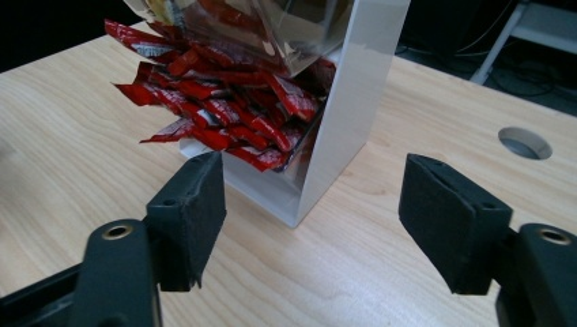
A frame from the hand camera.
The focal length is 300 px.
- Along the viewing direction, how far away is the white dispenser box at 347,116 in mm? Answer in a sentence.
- The camera is 207 mm from the white dispenser box at 347,116.
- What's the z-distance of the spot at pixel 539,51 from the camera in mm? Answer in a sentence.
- The camera is 1672 mm from the spot at pixel 539,51.
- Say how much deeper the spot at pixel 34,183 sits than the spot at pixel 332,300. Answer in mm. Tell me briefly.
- 59 mm.
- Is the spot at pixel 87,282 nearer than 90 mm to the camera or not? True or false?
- true
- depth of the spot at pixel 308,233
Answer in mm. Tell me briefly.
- Close to 230 mm.
